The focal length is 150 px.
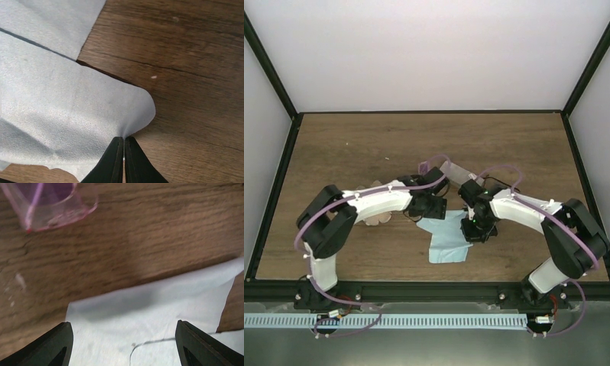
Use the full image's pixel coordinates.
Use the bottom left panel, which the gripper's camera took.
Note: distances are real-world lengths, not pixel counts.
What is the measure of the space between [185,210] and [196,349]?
10.0 cm

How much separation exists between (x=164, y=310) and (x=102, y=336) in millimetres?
57

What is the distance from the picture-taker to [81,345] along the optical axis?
4.74 inches

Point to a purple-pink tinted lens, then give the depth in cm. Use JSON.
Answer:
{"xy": [49, 202], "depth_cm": 9.8}

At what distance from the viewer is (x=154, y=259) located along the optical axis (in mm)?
120

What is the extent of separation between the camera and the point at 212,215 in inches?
4.84

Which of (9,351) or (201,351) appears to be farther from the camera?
(9,351)

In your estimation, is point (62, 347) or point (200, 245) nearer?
point (62, 347)

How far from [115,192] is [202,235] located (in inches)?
3.08

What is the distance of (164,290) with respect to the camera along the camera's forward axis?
12.6cm

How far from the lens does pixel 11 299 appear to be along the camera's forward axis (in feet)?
0.341

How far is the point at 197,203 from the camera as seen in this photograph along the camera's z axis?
0.388 feet

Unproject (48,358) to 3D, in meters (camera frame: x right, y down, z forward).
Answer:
(-0.034, 0.038, 0.067)

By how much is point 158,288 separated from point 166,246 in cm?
3.5

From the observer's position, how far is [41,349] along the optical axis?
0.061 meters

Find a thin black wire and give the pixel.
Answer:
(160, 340)

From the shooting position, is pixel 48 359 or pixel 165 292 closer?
pixel 48 359

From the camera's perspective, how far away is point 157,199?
0.112 meters

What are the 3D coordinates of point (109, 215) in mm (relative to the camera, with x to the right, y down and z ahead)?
(-10, -43, 107)
